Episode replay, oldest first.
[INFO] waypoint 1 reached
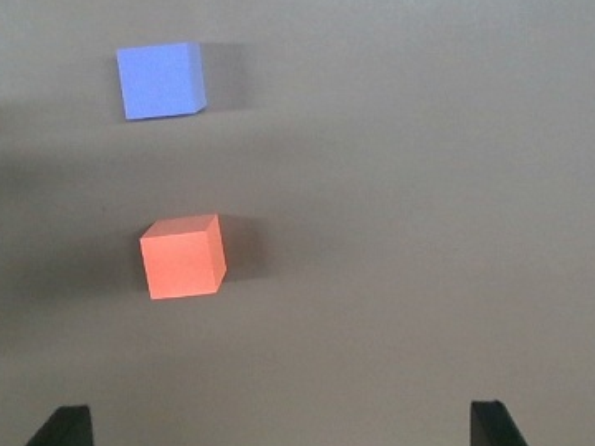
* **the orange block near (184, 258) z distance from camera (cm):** 58.5
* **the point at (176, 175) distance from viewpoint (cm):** 62.5
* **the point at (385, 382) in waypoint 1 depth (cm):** 67.9
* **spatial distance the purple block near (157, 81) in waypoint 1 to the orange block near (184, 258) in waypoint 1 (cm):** 15.9
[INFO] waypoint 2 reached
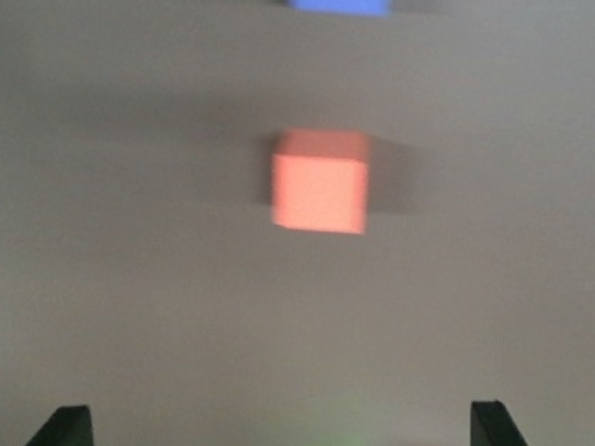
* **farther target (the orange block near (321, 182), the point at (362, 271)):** point at (362, 271)
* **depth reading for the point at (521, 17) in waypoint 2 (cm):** 45.3
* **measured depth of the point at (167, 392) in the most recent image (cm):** 68.0
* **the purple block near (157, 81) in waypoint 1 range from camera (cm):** 54.2
